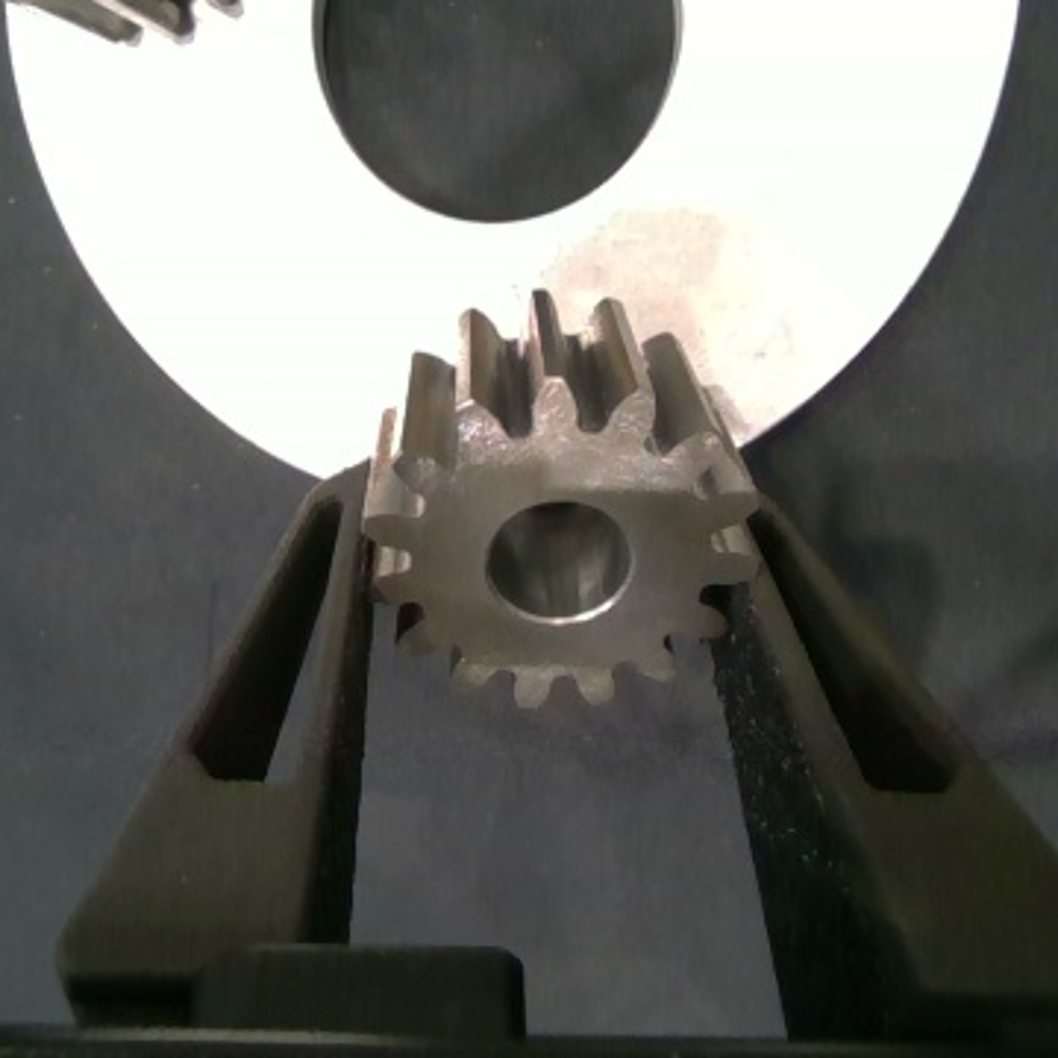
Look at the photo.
- Confirm or deny: the larger gear seen at x=562, y=495 is wider than 2 cm.
- Yes
- Which is the closer of the two, the larger gear seen at x=562, y=495 or the white disc? Use a full sentence.
- Looking at the larger gear seen at x=562, y=495 and the white disc, what sits nearer the lens is the larger gear.
